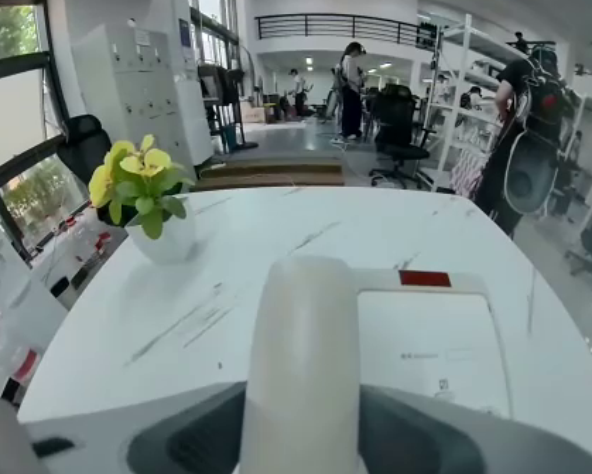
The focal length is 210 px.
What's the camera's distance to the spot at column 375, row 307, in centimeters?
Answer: 11.7 centimeters
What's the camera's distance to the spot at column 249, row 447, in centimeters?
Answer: 6.0 centimeters
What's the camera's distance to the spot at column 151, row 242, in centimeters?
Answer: 23.5 centimeters
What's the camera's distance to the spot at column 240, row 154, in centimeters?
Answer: 301.9 centimeters
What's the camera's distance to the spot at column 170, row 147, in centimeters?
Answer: 207.1 centimeters
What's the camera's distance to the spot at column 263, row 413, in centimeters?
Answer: 6.8 centimeters
